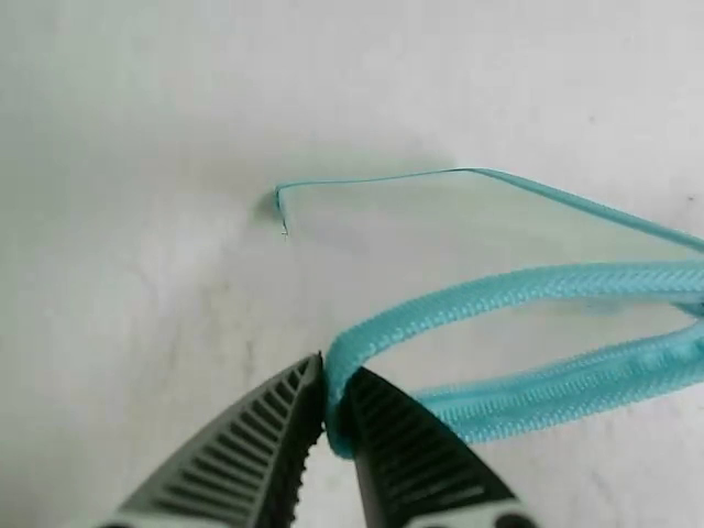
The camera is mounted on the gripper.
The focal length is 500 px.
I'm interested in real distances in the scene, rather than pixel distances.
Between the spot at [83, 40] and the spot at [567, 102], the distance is 323 millimetres.
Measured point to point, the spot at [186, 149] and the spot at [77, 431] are 177 millimetres apart.
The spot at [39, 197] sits 298 millimetres from the camera.
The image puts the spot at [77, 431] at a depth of 283 millimetres.
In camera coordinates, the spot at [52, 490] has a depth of 278 millimetres.
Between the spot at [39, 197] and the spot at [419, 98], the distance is 246 millimetres.
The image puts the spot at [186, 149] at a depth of 312 millimetres.
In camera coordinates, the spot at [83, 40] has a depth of 314 millimetres.
